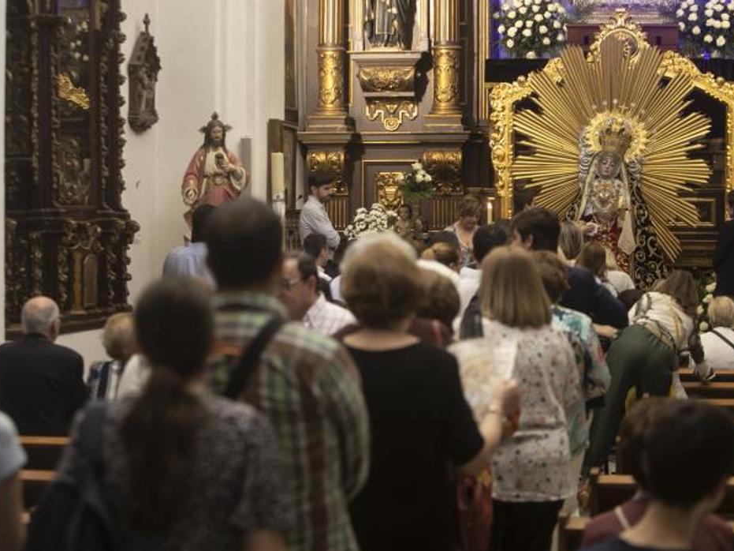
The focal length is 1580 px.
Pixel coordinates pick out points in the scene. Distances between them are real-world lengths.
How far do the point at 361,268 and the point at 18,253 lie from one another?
8.16 meters

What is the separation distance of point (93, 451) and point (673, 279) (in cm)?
559

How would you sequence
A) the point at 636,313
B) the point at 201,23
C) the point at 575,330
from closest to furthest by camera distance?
the point at 575,330
the point at 636,313
the point at 201,23

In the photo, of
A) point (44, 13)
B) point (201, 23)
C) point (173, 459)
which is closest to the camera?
point (173, 459)

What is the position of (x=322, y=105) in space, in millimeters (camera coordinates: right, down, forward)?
(-543, -2053, 19048)

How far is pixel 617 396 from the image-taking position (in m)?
7.79

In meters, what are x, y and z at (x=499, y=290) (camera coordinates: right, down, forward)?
(0.46, 0.05, 5.43)

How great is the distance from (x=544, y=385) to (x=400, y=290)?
150 cm

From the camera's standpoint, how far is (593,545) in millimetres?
3720

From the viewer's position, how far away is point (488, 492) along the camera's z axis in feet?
16.5

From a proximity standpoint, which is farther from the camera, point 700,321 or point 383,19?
point 383,19

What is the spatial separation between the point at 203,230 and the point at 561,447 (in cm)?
243

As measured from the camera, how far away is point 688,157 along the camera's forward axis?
60.5 ft

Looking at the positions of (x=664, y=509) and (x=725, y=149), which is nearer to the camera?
(x=664, y=509)

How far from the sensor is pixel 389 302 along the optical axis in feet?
13.6

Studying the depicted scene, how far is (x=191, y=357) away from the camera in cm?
309

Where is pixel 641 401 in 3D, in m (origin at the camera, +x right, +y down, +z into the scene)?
(0.78, 0.36, 4.48)

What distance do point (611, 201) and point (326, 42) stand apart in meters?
4.47

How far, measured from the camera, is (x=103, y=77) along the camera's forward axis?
531 inches

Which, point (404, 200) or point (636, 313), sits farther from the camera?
point (404, 200)

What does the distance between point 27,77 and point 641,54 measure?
831 centimetres

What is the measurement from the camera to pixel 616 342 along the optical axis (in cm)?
784

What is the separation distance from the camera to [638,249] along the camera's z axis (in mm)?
17438
